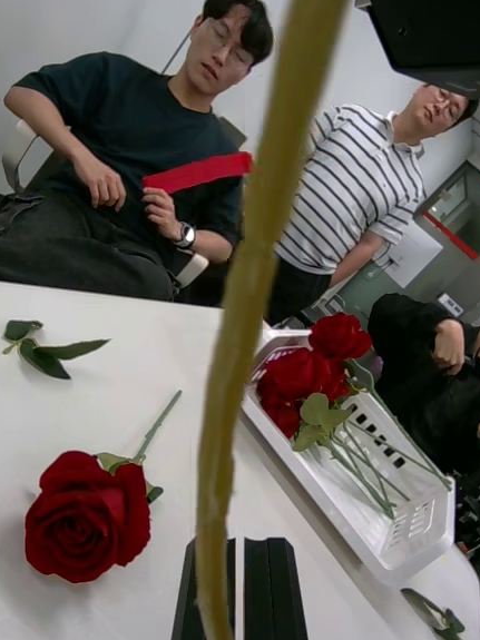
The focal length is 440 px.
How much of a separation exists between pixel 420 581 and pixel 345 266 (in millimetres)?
1352

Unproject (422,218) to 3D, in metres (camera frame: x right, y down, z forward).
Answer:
(2.278, -1.265, 5.440)

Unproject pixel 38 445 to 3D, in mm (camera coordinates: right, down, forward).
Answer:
(-174, 109, 373)

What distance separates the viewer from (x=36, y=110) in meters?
1.05

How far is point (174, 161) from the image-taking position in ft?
3.95

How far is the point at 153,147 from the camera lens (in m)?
1.18

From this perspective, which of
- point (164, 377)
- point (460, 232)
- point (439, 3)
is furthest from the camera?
point (460, 232)

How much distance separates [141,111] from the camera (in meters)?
1.16

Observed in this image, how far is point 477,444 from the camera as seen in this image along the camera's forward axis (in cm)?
92.2

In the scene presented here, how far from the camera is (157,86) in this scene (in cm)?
116.7

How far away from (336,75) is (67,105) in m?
2.49

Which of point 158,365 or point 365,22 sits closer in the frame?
point 158,365

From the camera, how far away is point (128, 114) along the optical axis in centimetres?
115.0

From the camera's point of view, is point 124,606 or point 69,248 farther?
point 69,248

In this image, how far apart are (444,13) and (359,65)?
3.59m

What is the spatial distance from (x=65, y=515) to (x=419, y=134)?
164.7 centimetres

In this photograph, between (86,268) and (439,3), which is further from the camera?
(86,268)

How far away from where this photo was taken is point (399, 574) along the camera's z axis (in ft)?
1.75

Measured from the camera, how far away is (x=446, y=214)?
5337 mm

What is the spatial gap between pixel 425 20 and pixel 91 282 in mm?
773

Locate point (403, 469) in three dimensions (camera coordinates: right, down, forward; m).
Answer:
(0.291, 0.266, 0.766)

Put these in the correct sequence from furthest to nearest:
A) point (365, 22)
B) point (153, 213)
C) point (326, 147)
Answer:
point (365, 22) → point (326, 147) → point (153, 213)

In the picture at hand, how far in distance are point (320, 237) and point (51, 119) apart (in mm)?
999
